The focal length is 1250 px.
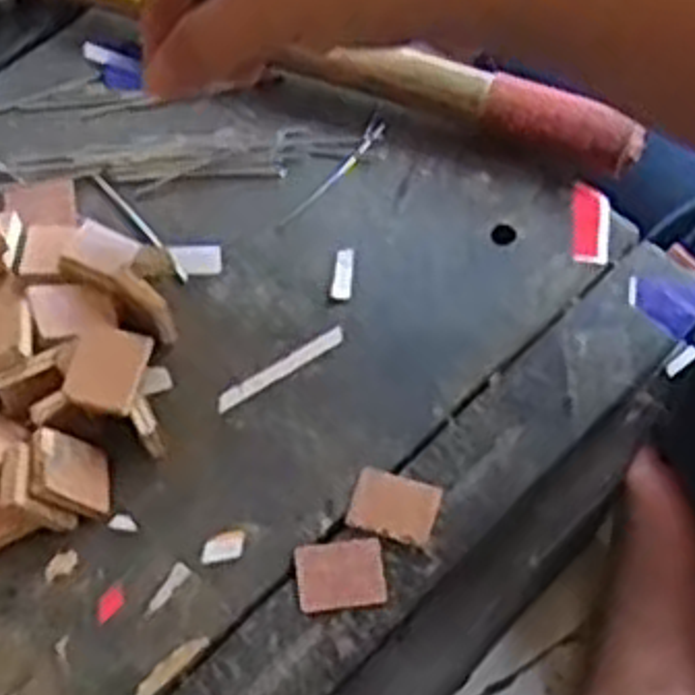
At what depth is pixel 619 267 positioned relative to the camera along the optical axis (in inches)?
15.91

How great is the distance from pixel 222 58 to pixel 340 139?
8.3 centimetres

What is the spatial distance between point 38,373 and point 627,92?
180mm

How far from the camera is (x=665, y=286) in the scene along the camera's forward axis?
1.302 feet

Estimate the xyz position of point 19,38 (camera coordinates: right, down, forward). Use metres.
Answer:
(-0.116, -0.109, 0.450)

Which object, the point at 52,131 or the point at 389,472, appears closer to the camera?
the point at 389,472

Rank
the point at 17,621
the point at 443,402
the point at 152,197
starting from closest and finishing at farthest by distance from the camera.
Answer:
the point at 17,621 < the point at 443,402 < the point at 152,197

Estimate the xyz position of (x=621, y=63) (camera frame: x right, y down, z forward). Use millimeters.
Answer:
(70, -73, 327)

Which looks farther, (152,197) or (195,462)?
(152,197)

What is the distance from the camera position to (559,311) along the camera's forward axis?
0.40m

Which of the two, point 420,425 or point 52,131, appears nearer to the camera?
point 420,425

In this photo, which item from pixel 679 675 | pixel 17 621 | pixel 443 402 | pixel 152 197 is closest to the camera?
pixel 17 621

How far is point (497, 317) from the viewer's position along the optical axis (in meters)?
0.39

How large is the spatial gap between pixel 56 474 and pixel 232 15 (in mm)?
135

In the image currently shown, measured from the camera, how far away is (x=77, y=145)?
1.398 ft

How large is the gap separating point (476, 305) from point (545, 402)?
0.04 m

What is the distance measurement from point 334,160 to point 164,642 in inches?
6.83

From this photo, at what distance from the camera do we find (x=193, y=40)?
353mm

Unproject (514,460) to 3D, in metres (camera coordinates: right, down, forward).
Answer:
(0.049, 0.033, 0.367)

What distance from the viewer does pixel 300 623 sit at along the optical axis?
341 mm

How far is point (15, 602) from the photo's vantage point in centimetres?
34.5

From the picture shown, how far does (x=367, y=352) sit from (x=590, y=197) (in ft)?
0.31

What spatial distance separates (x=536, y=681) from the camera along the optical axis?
21.24 inches
